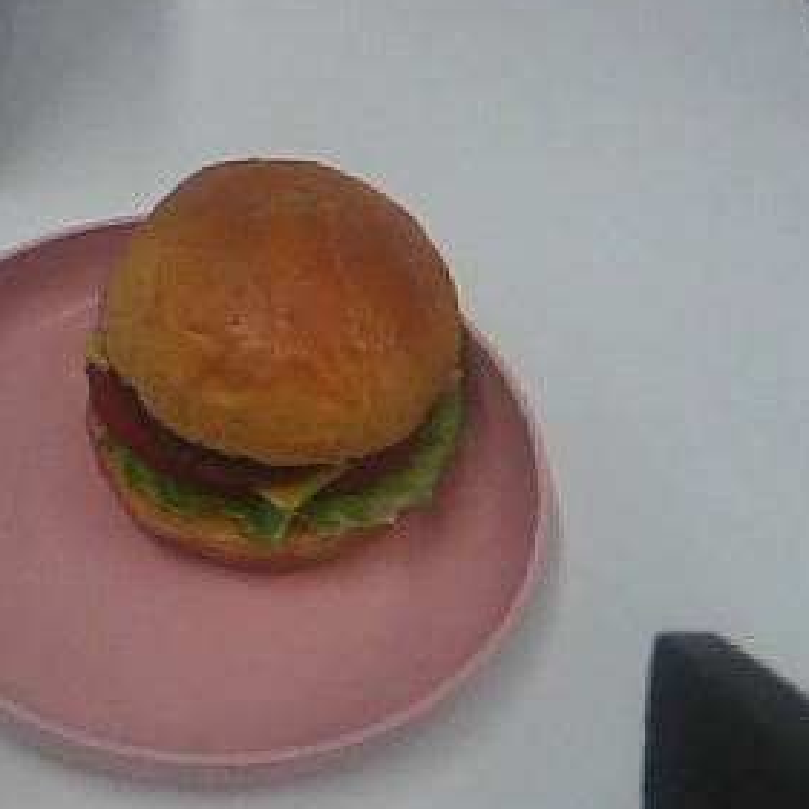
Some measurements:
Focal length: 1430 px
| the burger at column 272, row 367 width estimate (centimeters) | 11 |
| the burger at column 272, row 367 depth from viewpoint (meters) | 0.37 |
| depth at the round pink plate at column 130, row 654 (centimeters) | 40 |
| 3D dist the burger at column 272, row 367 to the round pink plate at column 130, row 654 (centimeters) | 10 |
